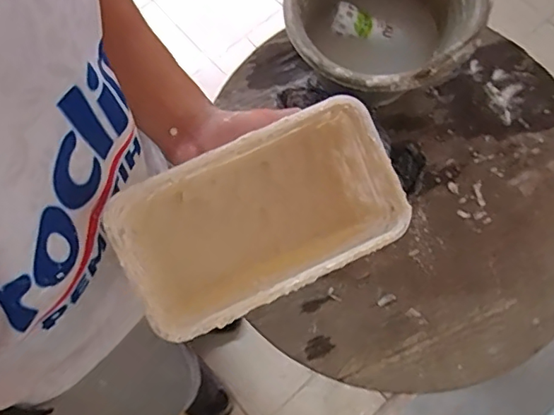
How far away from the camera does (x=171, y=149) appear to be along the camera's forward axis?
479mm

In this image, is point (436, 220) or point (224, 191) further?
point (436, 220)

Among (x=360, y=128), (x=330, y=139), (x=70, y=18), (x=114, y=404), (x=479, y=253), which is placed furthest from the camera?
(x=479, y=253)

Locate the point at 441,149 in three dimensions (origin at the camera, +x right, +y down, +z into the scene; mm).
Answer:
(243, -85, 777)

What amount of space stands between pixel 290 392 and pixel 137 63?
3.597 ft

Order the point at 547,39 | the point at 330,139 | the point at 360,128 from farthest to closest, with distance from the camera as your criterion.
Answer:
the point at 547,39 → the point at 330,139 → the point at 360,128

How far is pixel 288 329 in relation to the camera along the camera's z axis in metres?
0.710

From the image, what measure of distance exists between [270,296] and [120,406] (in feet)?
1.360

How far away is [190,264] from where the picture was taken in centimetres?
48.0

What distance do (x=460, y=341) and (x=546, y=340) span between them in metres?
0.116

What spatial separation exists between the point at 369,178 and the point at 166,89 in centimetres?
20.6

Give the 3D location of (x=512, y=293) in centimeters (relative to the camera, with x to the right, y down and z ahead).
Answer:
(32.0, 11.6, 71.5)

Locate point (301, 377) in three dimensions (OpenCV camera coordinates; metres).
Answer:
(0.064, 0.447, 1.386)

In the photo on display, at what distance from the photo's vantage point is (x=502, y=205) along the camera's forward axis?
749mm

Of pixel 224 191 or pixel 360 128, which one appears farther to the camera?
pixel 224 191

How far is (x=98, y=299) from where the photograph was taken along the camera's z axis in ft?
1.368

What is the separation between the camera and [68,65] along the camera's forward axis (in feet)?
0.993

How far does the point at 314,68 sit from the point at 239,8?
117.5 centimetres

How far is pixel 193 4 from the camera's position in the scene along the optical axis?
1.754m

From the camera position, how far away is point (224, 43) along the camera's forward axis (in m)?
1.707

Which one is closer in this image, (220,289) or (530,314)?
(220,289)

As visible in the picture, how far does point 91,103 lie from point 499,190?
0.607 meters

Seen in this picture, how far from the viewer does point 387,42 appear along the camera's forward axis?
0.762 m
